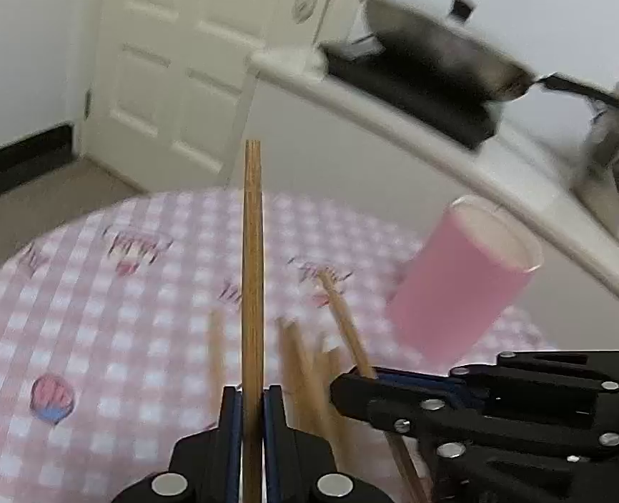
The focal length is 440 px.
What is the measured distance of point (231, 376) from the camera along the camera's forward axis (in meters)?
0.267

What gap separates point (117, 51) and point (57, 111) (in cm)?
39.2

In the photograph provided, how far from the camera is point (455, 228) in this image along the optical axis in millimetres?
296

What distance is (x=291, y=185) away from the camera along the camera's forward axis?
2.157 ft

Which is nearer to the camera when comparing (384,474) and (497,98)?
(384,474)

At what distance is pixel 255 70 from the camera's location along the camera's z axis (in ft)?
1.978

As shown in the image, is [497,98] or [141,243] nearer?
[141,243]

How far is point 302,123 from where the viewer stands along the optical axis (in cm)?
60.7

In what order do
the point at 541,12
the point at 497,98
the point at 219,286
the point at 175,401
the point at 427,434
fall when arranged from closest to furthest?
the point at 427,434 < the point at 175,401 < the point at 219,286 < the point at 497,98 < the point at 541,12

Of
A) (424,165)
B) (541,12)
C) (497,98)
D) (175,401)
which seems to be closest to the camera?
(175,401)

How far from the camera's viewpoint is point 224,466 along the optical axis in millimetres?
82

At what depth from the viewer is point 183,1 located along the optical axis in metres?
1.131

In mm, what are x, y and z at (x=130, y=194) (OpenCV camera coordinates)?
(-651, -219, 1528)

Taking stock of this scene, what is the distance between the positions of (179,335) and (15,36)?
1.447 metres

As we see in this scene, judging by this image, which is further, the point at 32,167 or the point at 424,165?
the point at 32,167

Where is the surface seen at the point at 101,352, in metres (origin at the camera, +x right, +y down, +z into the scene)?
(-0.126, 0.061, 0.244)

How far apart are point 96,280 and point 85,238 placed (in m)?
0.048

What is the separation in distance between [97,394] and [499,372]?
0.210 meters

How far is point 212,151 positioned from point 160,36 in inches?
16.49

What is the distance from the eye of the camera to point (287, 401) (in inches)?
10.38

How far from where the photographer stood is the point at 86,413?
211 mm

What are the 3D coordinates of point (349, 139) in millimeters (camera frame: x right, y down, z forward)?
(57, -152, 588)

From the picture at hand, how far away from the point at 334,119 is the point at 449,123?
158 mm
